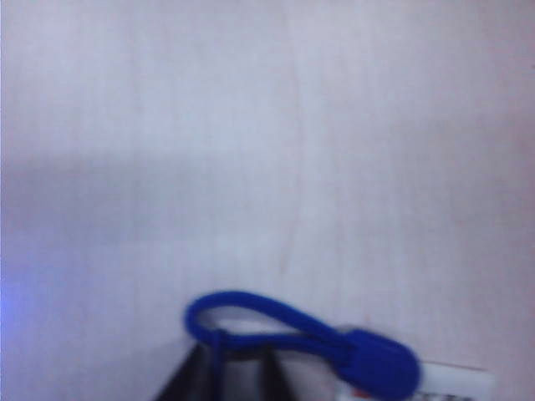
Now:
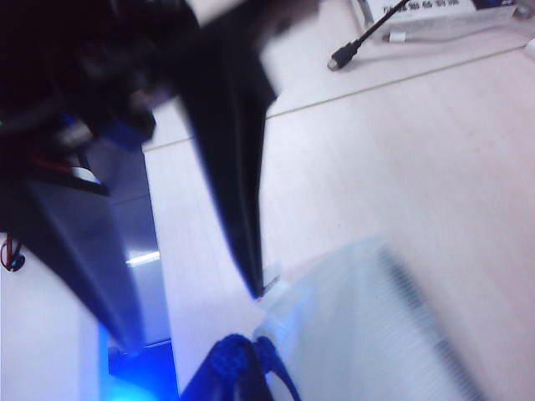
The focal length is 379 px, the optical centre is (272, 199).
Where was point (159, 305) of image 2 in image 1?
out of view
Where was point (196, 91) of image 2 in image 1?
moved
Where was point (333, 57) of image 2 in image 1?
out of view
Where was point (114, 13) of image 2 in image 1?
moved
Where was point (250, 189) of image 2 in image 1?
moved
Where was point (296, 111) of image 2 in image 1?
out of view
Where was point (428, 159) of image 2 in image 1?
out of view
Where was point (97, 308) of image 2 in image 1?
moved
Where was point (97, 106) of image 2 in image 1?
moved
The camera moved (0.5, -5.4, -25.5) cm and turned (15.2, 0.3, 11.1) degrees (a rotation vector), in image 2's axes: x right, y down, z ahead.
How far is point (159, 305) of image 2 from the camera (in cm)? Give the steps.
Same point in image 1: out of view, so can't triangulate
Depth by eye ≈ 36.6 cm
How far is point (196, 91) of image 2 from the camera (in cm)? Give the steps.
Same point in image 1: it moved, so can't triangulate
Depth by eye ≈ 11.6 cm
